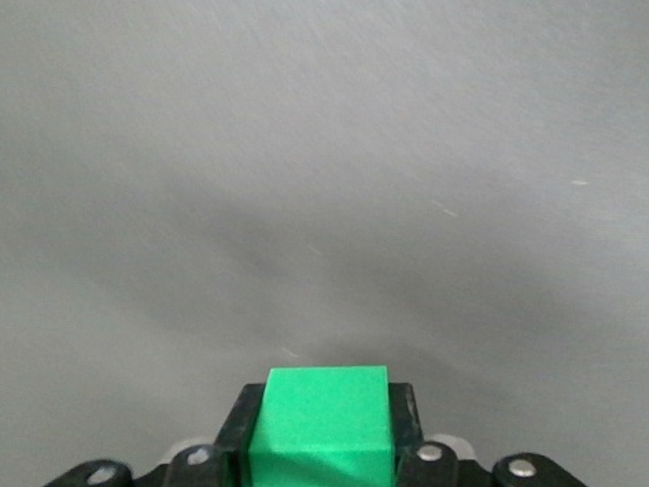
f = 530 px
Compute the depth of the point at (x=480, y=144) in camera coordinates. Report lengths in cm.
18.9 centimeters
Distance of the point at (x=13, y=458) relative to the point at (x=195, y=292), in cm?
12.4 centimeters
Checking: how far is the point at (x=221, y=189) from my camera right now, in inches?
8.1 inches
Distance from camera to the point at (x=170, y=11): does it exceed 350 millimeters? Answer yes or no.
no
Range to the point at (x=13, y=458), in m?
0.253 meters
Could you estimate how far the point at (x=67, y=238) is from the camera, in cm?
22.1 centimeters
